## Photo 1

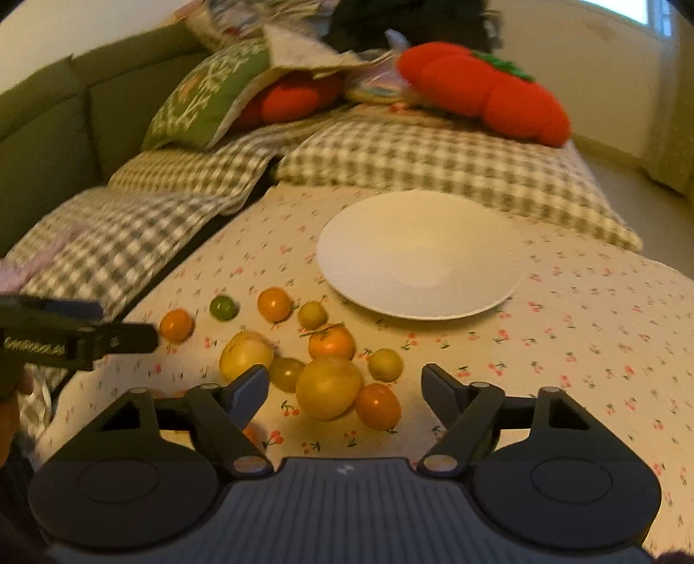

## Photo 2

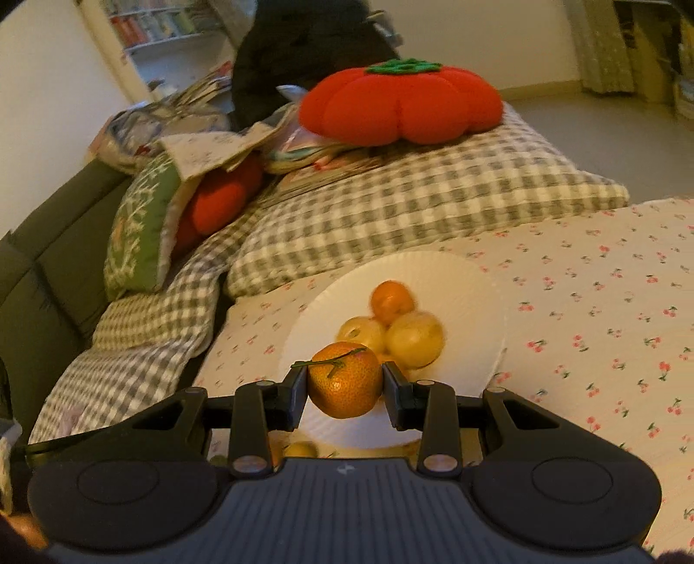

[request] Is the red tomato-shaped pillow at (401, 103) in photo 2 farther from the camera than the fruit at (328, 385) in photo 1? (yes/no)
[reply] yes
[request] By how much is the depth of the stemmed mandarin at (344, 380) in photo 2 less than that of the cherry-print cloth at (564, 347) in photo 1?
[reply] 129 millimeters
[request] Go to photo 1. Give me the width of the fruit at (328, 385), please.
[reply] 43 millimeters
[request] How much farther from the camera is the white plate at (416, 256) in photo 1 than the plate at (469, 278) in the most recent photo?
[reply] 72 millimeters
